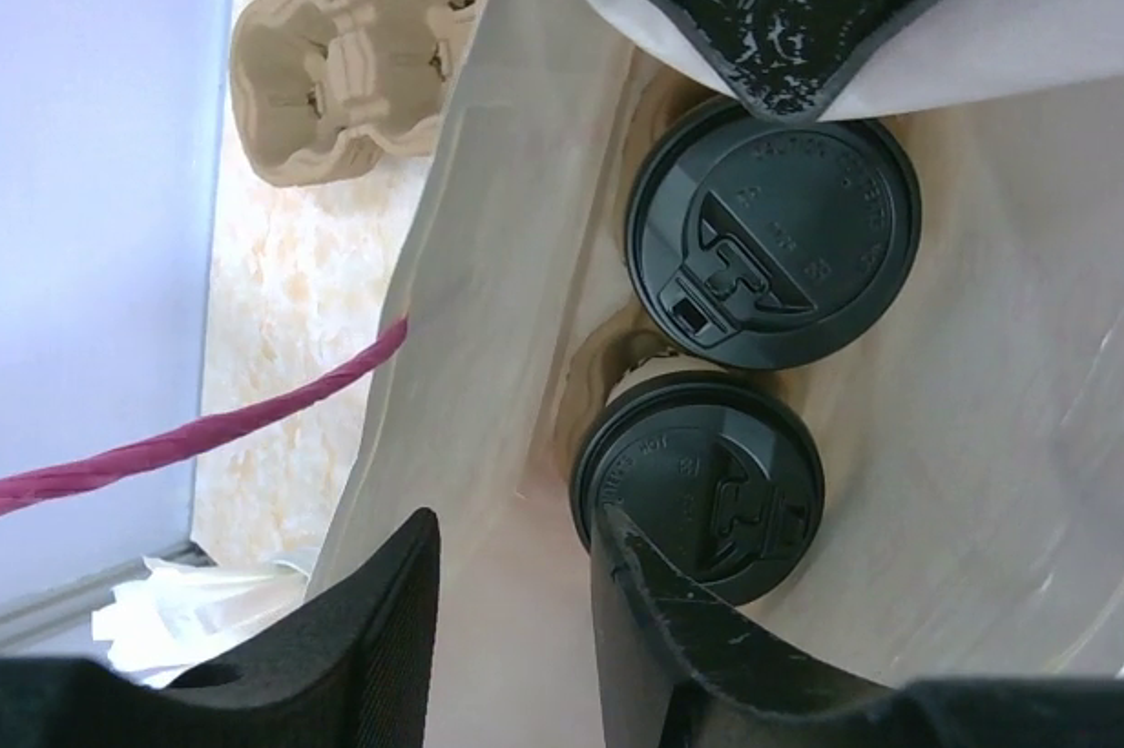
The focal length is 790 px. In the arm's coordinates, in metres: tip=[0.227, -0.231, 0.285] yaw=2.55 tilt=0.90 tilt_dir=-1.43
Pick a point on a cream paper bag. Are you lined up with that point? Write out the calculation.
Cream paper bag: at (1040, 415)
Spot straight below the gripper: (858, 374)
Offset right in the picture ≈ 0.061 m
Offset up in the picture ≈ -0.005 m
Picture right, in the arm's axes = (cos(yaw), sin(yaw)) = (cos(2.55), sin(2.55)) = (-0.830, 0.558)
Picture up, in the arm's axes = (-sin(yaw), cos(yaw)) = (-0.558, -0.830)
Move = offset right · picture right + offset up · picture up = 0.061 · (-0.830, 0.558) + (-0.005) · (-0.558, -0.830) = (-0.048, 0.038) m
New position = tip + move = (0.227, -0.231) + (-0.048, 0.038) = (0.179, -0.193) m
Length of the move = √((-0.048)² + 0.038²) = 0.061 m
Lined up (within 0.02 m)? 0.061 ≥ 0.02, so no
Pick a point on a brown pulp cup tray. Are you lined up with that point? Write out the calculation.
Brown pulp cup tray: at (349, 53)
Spot straight below the gripper: (858, 374)
Offset right in the picture ≈ -0.271 m
Offset up in the picture ≈ 0.143 m
Picture right, in the arm's axes = (cos(yaw), sin(yaw)) = (cos(2.55), sin(2.55)) = (-0.830, 0.558)
Picture up, in the arm's axes = (-sin(yaw), cos(yaw)) = (-0.558, -0.830)
Move = offset right · picture right + offset up · picture up = -0.271 · (-0.830, 0.558) + 0.143 · (-0.558, -0.830) = (0.145, -0.270) m
New position = tip + move = (0.227, -0.231) + (0.145, -0.270) = (0.372, -0.501) m
Length of the move = √(0.145² + (-0.270)²) = 0.306 m
Lined up (within 0.02 m)? 0.306 ≥ 0.02, so no
